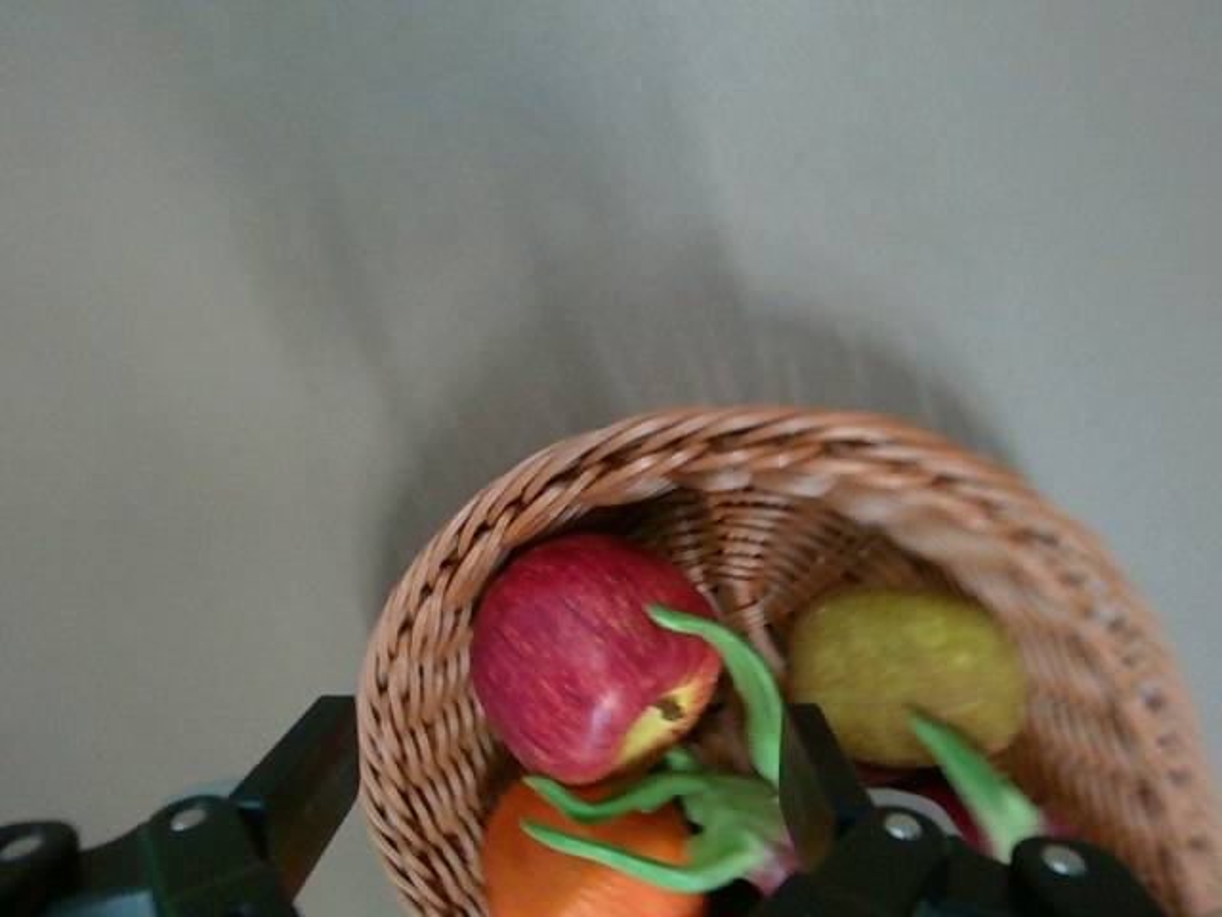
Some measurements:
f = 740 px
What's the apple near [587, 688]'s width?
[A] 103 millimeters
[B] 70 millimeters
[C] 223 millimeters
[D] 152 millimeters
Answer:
B
